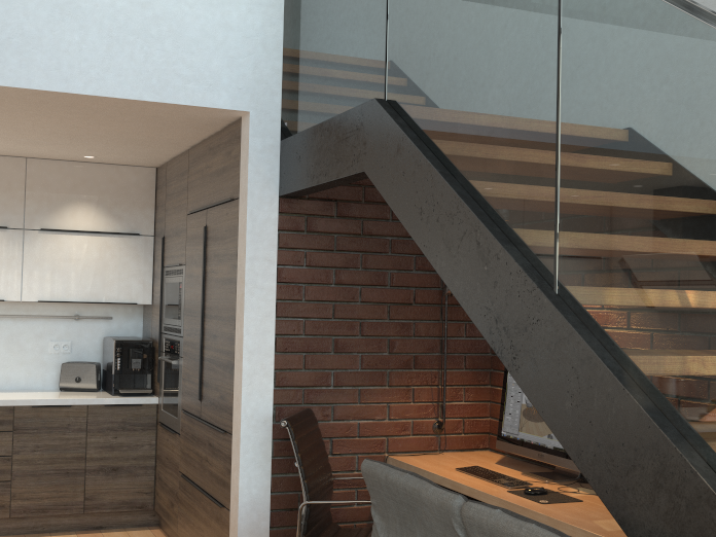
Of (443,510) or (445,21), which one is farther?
(445,21)

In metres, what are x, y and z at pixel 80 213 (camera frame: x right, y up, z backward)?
(-1.85, 0.37, -5.98)

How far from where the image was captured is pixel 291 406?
14.3 feet

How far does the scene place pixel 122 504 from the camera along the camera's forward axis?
19.0 ft

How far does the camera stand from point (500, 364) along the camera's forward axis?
476cm

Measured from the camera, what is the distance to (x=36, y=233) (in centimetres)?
586

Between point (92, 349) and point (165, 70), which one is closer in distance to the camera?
point (165, 70)

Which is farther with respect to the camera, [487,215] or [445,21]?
[445,21]

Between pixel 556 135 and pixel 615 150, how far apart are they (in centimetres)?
25

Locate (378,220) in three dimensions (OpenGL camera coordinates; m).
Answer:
(0.10, 0.24, -4.59)

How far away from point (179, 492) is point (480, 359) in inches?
76.3

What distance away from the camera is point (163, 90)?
415 centimetres

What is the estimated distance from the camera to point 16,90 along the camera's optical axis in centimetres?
392

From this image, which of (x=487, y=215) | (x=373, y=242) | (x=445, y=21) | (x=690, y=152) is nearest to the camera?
(x=690, y=152)

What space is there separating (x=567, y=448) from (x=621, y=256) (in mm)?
498

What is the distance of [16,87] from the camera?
388cm

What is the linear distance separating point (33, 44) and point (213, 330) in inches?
66.6

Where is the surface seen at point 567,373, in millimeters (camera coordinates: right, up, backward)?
(524, -265, -2335)

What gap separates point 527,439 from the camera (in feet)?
13.8

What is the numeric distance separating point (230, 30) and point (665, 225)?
2.73 meters

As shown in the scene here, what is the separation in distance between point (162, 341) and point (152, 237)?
0.77 metres

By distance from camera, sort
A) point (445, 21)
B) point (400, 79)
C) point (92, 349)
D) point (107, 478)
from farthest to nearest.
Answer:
point (92, 349)
point (107, 478)
point (400, 79)
point (445, 21)

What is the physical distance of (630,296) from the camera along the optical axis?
7.23 ft
